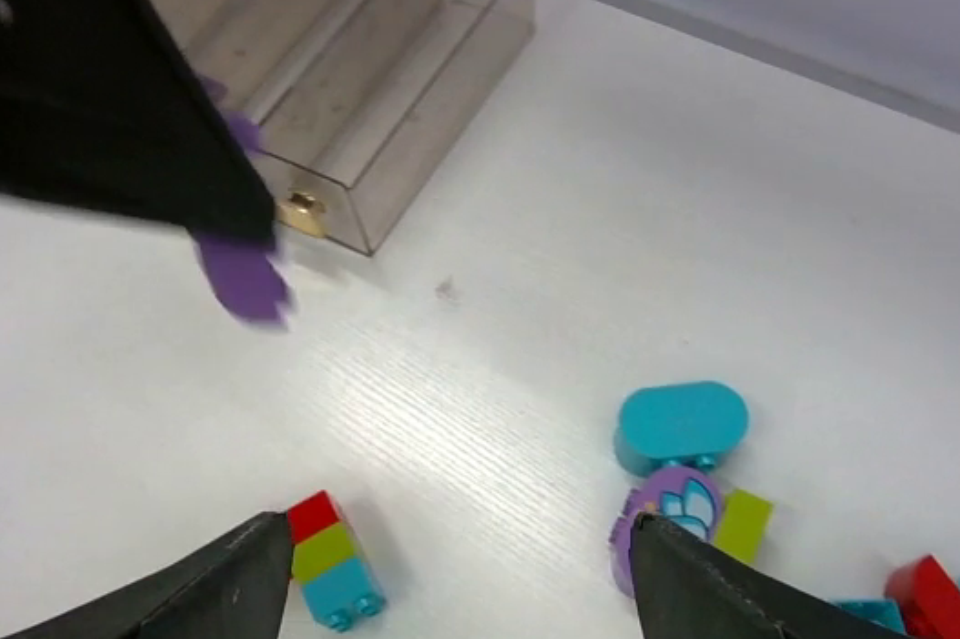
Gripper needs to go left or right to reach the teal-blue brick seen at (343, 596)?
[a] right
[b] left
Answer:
[b]
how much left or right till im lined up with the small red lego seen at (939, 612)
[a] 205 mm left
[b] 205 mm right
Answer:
[b]
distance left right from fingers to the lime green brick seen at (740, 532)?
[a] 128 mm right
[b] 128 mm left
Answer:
[a]
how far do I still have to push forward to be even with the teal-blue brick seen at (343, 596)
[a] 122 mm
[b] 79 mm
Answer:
[b]
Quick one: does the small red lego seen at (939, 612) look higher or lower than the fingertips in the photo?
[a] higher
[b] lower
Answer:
[b]
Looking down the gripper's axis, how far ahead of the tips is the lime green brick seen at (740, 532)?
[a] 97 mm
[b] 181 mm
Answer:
[a]
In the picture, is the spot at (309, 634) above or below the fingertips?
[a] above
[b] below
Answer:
[b]
